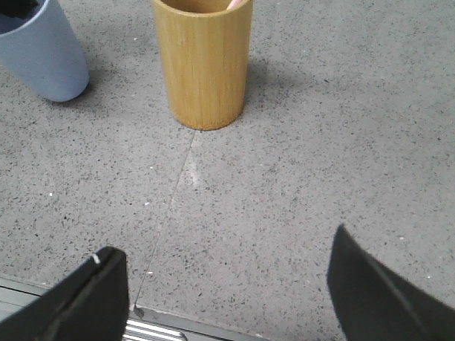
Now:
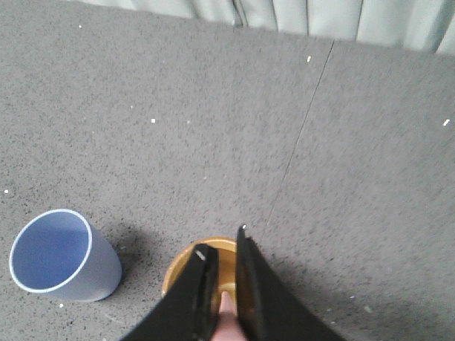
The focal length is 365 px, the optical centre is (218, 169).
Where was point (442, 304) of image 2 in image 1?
[386, 71]
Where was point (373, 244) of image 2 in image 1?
[324, 40]
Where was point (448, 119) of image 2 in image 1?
out of view
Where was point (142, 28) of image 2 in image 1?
out of view
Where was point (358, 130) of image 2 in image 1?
out of view
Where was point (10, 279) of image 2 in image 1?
out of view
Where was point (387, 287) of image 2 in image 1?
[339, 66]
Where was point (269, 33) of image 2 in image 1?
out of view
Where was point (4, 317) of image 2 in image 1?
out of view
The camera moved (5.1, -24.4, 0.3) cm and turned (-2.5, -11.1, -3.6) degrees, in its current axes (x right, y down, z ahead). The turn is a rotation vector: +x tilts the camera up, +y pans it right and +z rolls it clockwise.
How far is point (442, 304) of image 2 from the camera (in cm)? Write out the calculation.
Match in image 1: (386, 71)
Lens distortion: small
Without the rotation = (386, 71) rotated by (2.5, 11.1, 3.6) degrees = (492, 55)
Disparity in y = 55 - 304 = -249 px
Pixels from centre = 55 - 169 = -114 px
Depth = (focal length × move down - pixels from centre × move ahead) / disparity = (365 × (-24.4) - (-114) × 0.3) / (-249) = (-8906 - (-34.2)) / (-249) = -8871.8 / (-249) = 35.6 cm
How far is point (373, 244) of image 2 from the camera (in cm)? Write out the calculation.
Match in image 1: (324, 40)
Lens distortion: small
Without the rotation = (324, 40) rotated by (2.5, 11.1, 3.6) degrees = (419, 20)
Disparity in y = 20 - 244 = -224 px
Pixels from centre = 20 - 169 = -149 px
Depth = (focal length × move down - pixels from centre × move ahead) / disparity = (365 × (-24.4) - (-149) × 0.3) / (-224) = (-8906 - (-44.7)) / (-224) = -8861.3 / (-224) = 39.6 cm
